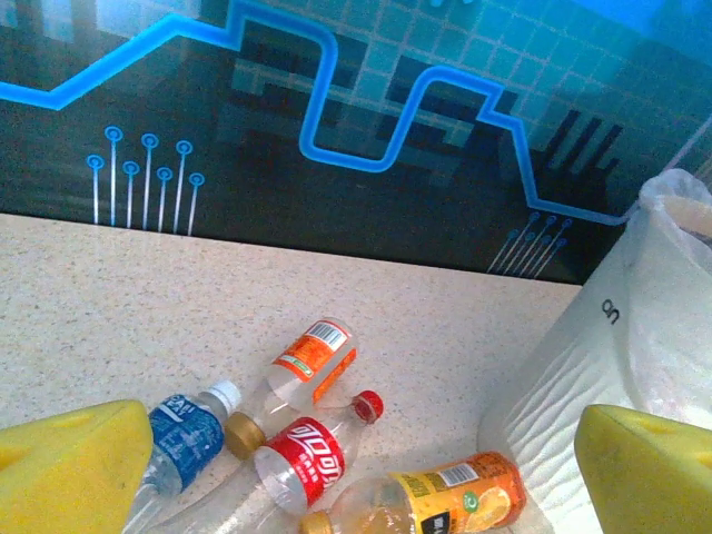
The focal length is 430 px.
sensor-to-point [685, 425] distance (cm) ... 8
lens-to-point [660, 394] distance (cm) ... 28
point [169, 178] range from camera (cm) ... 52
point [408, 78] distance to camera (cm) ... 51
depth to point [613, 494] (cm) ... 8
